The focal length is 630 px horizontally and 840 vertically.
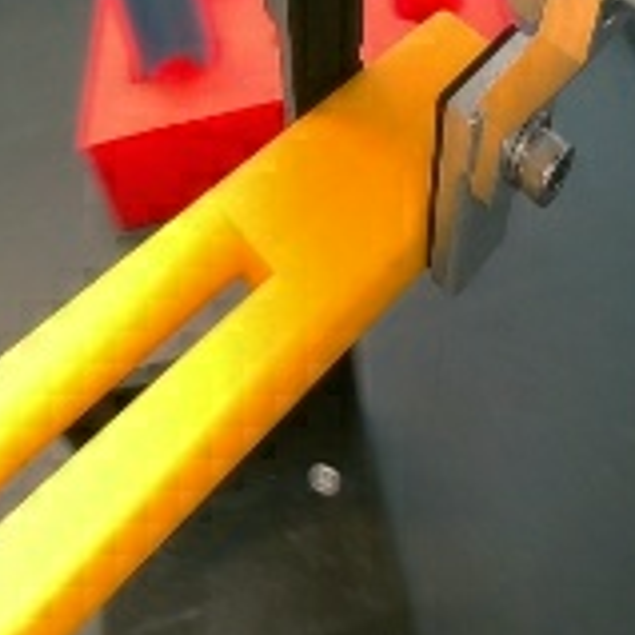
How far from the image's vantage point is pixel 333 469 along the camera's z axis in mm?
271

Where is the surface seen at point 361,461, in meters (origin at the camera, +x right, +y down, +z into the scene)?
(0.019, 0.047, 0.271)

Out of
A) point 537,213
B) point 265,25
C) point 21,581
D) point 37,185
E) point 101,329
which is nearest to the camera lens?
point 21,581

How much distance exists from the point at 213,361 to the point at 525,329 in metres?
0.211

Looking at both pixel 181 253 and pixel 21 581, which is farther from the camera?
pixel 181 253

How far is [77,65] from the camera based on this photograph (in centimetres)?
43.9

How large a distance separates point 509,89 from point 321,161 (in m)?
0.048

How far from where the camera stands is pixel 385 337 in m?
0.305

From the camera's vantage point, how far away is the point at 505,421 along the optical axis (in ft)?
0.906

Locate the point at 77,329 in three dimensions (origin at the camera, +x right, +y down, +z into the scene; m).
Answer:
(-0.047, 0.002, 0.127)

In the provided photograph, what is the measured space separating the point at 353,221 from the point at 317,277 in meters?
0.014

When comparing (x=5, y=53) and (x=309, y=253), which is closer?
(x=309, y=253)

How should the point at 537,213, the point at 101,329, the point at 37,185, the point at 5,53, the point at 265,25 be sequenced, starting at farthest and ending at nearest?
the point at 5,53 > the point at 37,185 > the point at 265,25 > the point at 537,213 > the point at 101,329

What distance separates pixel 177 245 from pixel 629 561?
20.6 cm

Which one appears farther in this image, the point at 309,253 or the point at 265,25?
the point at 265,25

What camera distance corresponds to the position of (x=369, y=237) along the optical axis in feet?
0.435

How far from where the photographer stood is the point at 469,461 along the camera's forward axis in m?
0.270

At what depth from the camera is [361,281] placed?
0.424 feet

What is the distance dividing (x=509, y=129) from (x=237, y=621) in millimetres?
192

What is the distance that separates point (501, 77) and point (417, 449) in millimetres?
184

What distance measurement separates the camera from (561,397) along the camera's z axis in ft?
0.907

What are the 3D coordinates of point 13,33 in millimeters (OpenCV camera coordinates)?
(-223, -157, 468)

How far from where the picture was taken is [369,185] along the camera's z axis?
0.139 m
